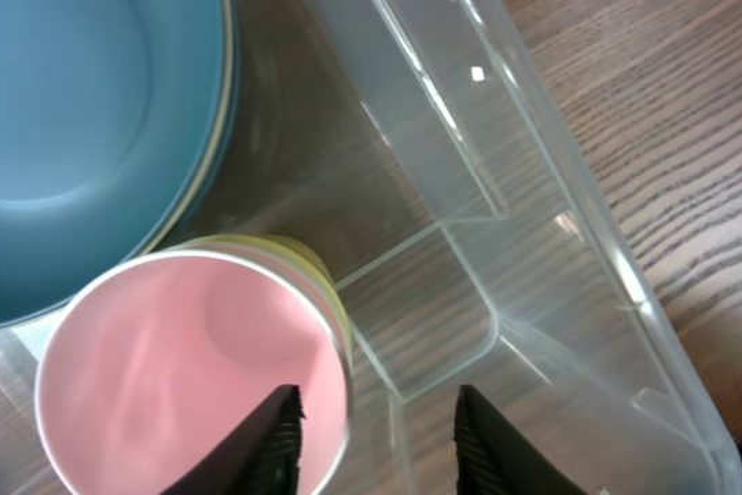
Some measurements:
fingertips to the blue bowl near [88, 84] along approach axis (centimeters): 13
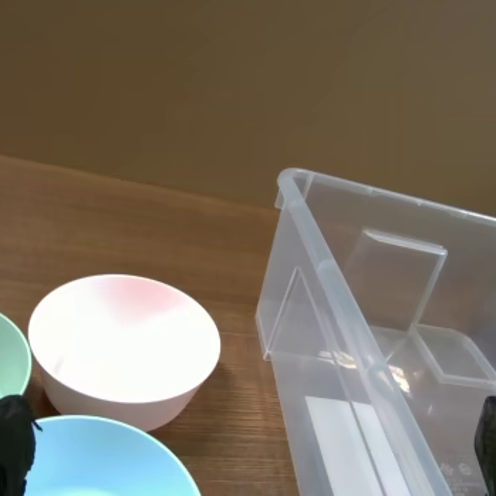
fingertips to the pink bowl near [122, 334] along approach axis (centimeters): 21
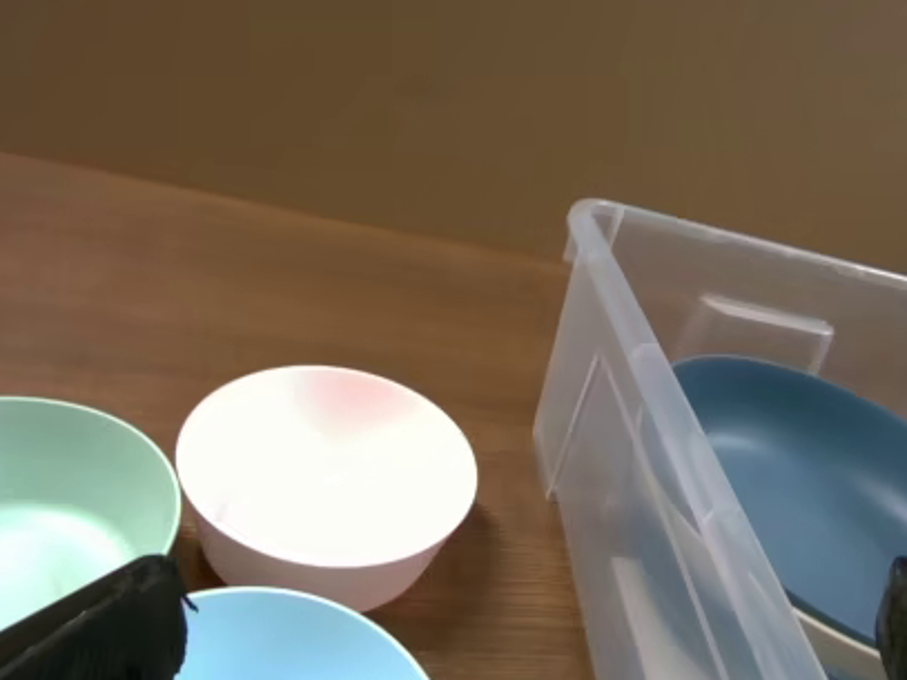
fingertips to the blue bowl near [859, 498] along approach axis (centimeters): 25
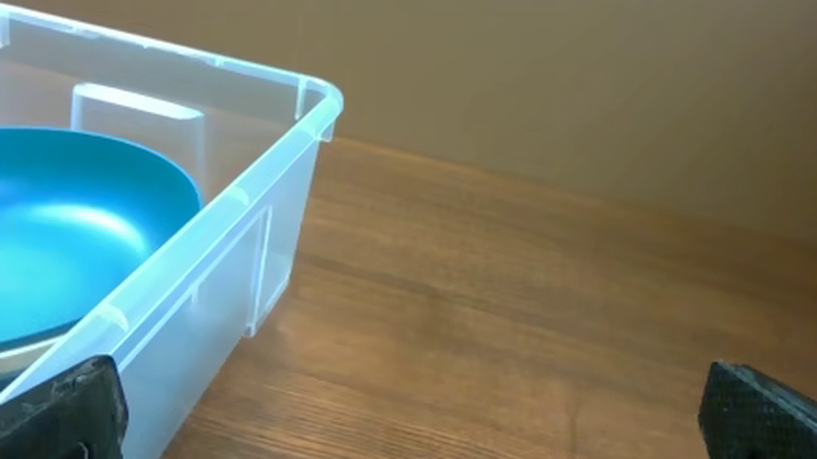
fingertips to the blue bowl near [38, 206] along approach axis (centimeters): 25
